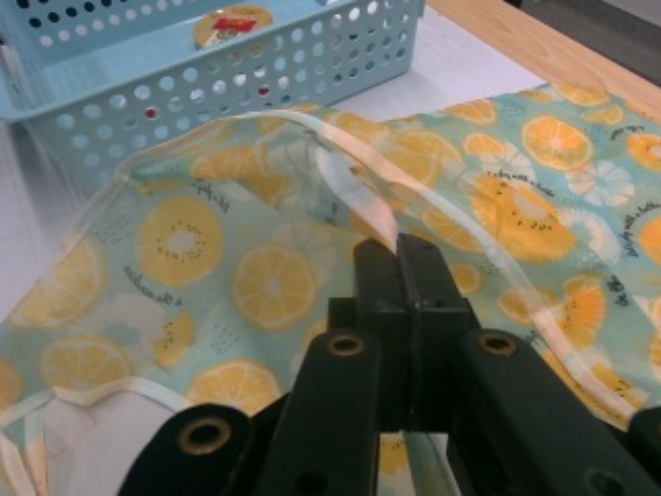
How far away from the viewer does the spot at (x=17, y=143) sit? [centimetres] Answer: It's 35.6 cm away.
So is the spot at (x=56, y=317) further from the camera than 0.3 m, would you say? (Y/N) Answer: N
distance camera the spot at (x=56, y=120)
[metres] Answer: 0.254 m from the camera.
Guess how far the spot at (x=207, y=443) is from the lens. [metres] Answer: Around 0.057 m.
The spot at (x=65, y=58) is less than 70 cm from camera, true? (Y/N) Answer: Y
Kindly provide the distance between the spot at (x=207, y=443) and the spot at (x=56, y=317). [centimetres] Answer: Just about 20.5 cm.
